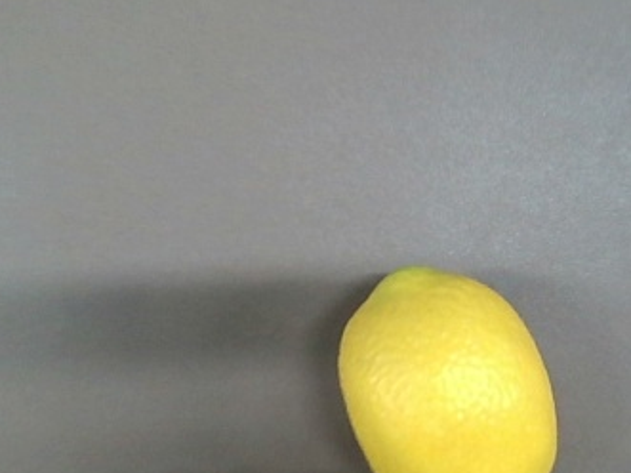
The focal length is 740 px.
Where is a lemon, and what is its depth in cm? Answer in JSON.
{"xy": [441, 367], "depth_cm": 21.3}
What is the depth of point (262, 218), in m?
0.262
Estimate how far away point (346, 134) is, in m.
0.258
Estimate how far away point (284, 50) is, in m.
0.256
